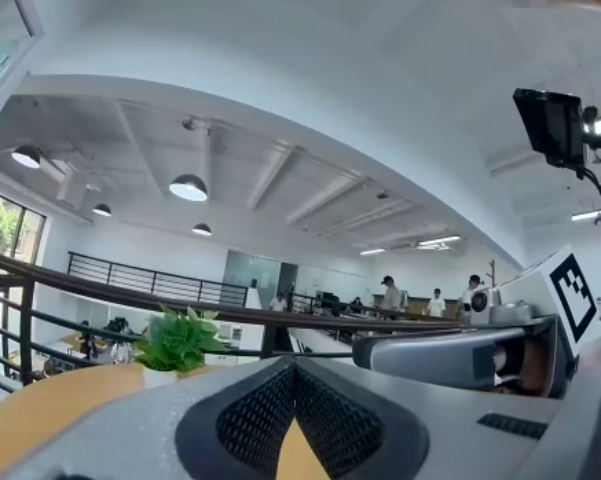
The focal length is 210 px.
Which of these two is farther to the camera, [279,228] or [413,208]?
[279,228]

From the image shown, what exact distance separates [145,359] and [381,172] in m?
1.88

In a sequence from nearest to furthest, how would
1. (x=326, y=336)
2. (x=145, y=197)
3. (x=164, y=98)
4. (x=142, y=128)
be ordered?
(x=164, y=98) → (x=142, y=128) → (x=326, y=336) → (x=145, y=197)

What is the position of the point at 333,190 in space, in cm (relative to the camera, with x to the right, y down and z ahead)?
(82.2, -123.9, 511.0)

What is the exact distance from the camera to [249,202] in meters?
6.49

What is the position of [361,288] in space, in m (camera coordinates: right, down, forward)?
(2.233, 1.754, 7.356)

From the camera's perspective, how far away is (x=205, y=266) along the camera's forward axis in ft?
20.19

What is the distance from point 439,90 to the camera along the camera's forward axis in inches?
79.85

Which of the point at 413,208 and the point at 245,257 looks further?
the point at 245,257

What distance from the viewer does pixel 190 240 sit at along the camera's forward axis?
609.7cm

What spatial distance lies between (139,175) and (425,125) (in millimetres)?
6417

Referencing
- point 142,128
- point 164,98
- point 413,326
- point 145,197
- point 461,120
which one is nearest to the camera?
point 164,98

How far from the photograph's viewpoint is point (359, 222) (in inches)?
240.28

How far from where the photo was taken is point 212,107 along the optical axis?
46.22 inches

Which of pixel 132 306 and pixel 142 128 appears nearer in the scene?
pixel 132 306

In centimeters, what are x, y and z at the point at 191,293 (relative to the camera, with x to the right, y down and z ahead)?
(-342.8, 166.8, 594.0)

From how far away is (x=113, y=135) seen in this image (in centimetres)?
318.6

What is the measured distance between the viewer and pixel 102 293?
0.73 meters

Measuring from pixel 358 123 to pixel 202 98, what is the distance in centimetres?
115.2

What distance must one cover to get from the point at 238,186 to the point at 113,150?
10.845ft

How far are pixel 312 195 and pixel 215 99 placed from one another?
480.2 cm

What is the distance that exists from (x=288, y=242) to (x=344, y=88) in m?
5.84

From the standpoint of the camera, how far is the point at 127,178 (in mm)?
4794
